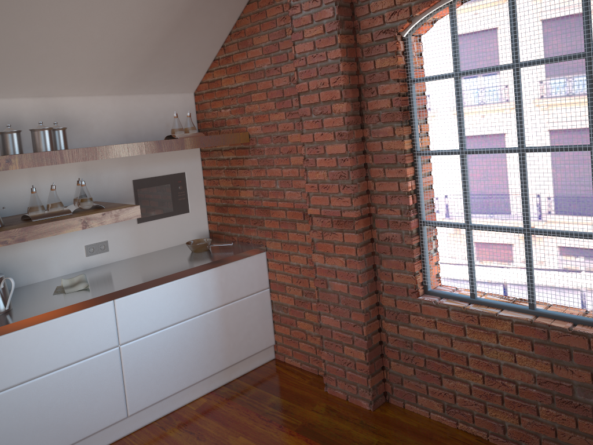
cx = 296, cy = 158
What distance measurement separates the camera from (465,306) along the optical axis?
2.68 metres

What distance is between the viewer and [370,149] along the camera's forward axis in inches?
117

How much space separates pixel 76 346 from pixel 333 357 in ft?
4.97

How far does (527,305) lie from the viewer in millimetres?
2612

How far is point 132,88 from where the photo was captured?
376 cm

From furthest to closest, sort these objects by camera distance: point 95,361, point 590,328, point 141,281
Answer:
point 141,281 > point 95,361 > point 590,328

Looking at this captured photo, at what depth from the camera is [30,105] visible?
332 cm

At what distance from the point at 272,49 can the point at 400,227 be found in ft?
4.86

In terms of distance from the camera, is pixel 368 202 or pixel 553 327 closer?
pixel 553 327

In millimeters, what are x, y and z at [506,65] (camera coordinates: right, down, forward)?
(998, -443, 2423)

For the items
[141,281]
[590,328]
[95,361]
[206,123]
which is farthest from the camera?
[206,123]

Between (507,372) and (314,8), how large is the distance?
2204 millimetres

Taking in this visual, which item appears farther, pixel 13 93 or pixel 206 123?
pixel 206 123

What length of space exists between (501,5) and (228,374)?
15.5 ft

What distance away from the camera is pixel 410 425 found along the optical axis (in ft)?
9.33

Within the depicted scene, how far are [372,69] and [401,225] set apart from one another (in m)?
0.90

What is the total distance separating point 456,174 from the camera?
20.2ft

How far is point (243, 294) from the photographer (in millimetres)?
3610

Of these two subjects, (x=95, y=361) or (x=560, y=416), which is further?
(x=95, y=361)

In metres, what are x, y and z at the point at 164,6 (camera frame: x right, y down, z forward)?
(-0.84, -0.97, 3.24)

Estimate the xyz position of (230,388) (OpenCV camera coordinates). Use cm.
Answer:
(-44, 155, 344)

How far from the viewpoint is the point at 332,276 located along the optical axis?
312 centimetres

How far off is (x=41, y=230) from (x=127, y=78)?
1324 mm
